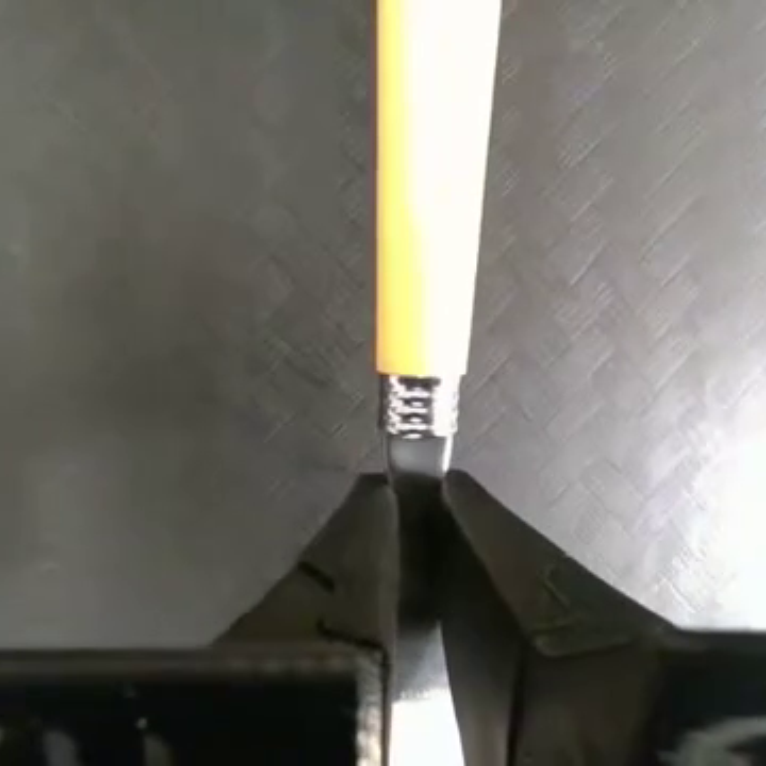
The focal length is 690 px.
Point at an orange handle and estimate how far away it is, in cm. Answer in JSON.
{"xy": [437, 192], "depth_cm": 9.1}
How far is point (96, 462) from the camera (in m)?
0.129
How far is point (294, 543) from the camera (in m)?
0.140
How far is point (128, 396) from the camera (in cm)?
12.9
